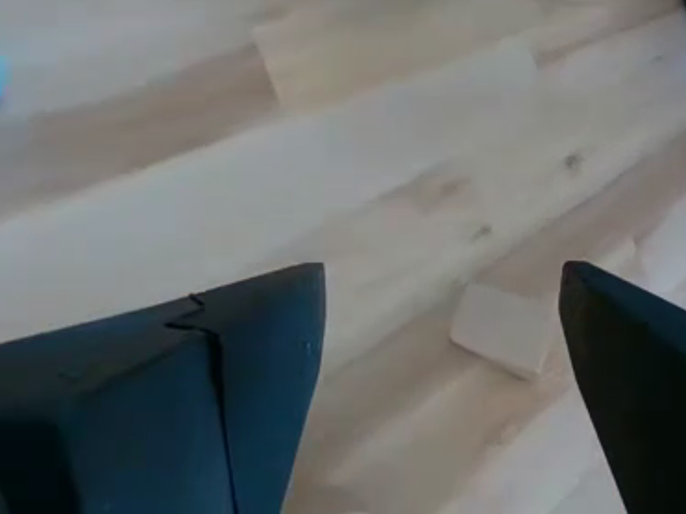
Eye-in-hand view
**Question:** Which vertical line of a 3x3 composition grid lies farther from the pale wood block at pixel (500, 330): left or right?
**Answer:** Left

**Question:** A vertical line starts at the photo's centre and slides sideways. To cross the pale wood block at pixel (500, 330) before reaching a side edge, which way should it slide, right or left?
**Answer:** Right

